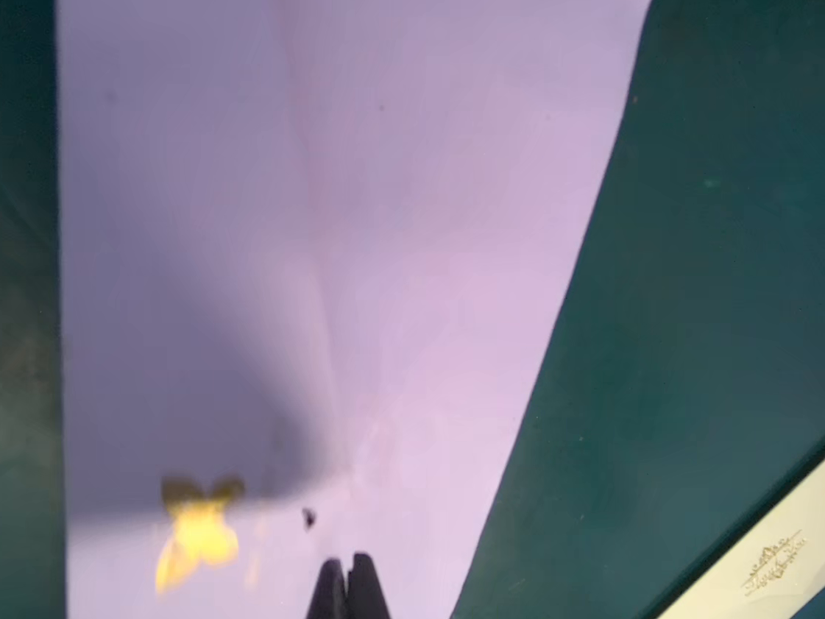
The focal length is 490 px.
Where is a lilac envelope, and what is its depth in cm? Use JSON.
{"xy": [348, 57], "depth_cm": 8.9}
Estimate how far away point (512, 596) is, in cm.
17.6
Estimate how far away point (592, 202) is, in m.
0.120
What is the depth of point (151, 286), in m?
0.094
